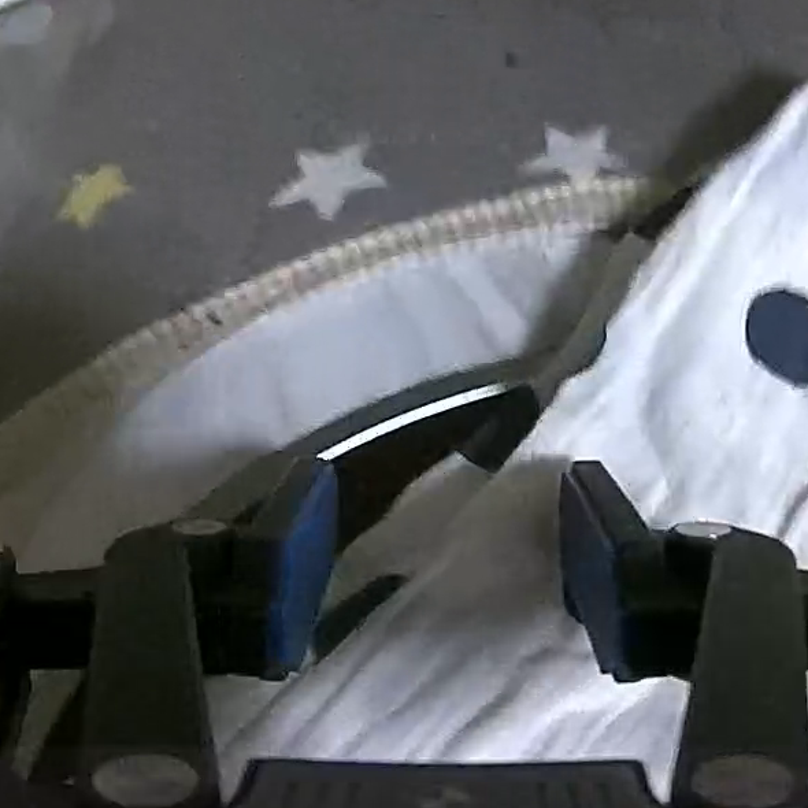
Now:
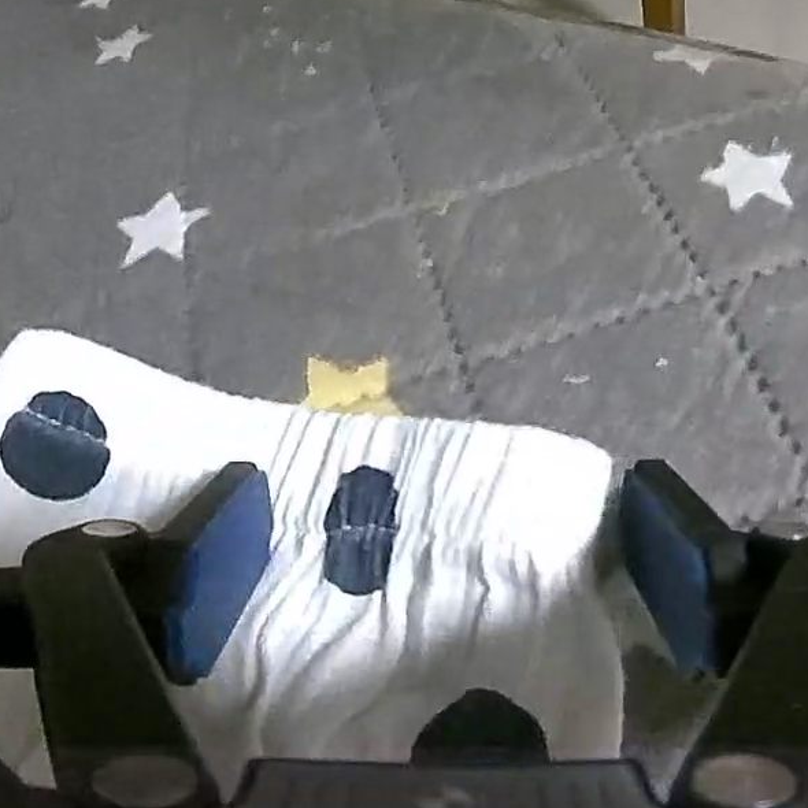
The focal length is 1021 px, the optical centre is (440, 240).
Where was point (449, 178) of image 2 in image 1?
out of view
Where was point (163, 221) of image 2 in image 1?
out of view
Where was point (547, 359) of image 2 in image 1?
out of view
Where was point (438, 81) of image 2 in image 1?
out of view
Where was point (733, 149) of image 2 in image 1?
out of view
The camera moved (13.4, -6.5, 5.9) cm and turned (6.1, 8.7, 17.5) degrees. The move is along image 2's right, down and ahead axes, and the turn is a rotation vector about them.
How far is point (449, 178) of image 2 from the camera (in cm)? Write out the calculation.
In image 1: out of view, so can't triangulate
Depth by eye ≈ 25.1 cm
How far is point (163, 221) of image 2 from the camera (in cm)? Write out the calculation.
In image 1: out of view, so can't triangulate
Depth by eye ≈ 25.7 cm
